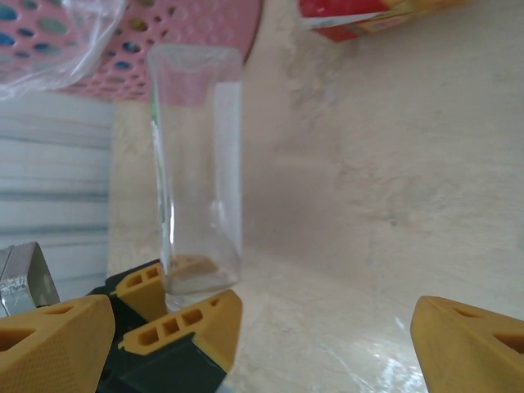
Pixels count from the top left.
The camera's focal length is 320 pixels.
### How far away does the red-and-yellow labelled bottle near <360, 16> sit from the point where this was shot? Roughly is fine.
~0.19 m

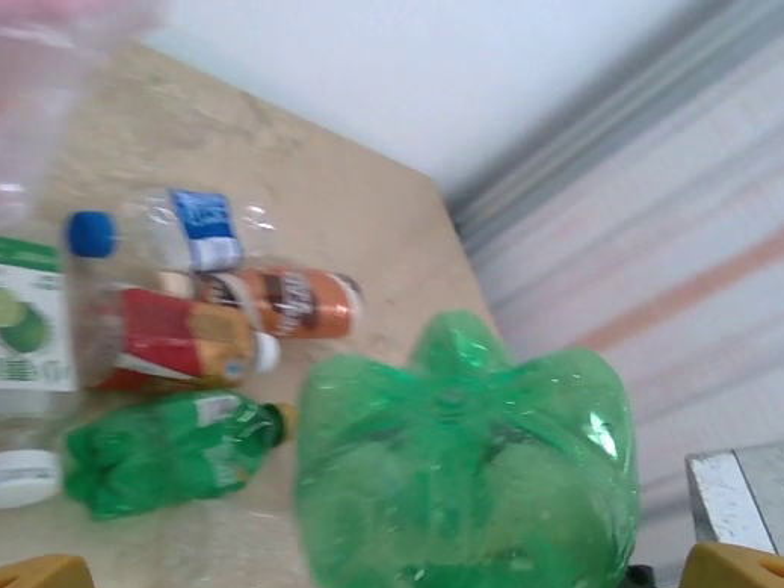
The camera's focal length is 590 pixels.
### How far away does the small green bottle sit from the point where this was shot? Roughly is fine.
~0.32 m

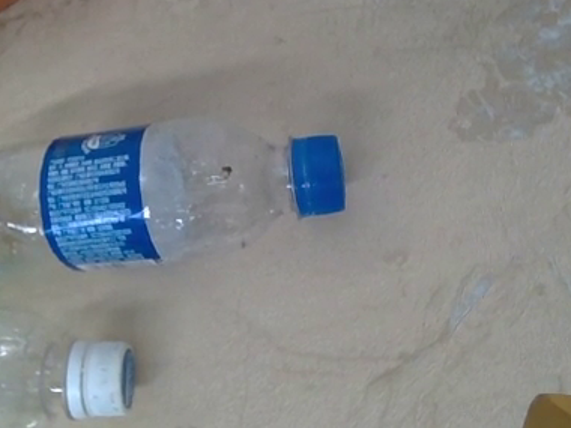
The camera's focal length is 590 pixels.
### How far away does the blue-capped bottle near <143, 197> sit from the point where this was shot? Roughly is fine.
~0.22 m

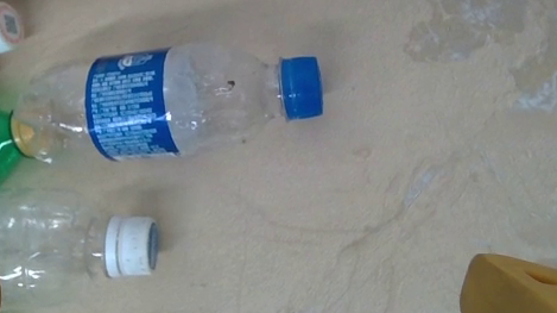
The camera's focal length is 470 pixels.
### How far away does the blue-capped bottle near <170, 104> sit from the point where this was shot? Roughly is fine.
~0.22 m

